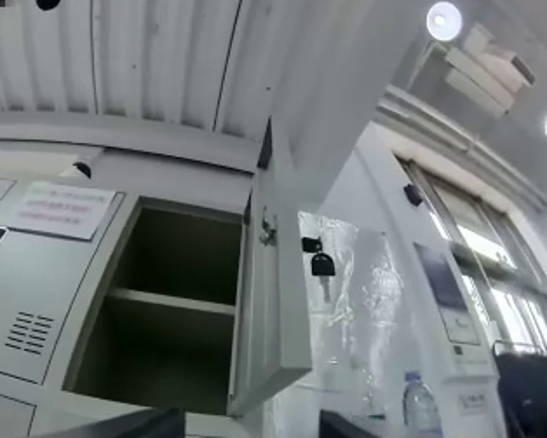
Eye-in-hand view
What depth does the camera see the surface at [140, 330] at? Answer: 19.7 inches.
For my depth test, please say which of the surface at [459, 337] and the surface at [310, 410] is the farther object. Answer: The surface at [459, 337].
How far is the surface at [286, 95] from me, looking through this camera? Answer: 58.4 inches.
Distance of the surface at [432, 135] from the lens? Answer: 152.9 inches.
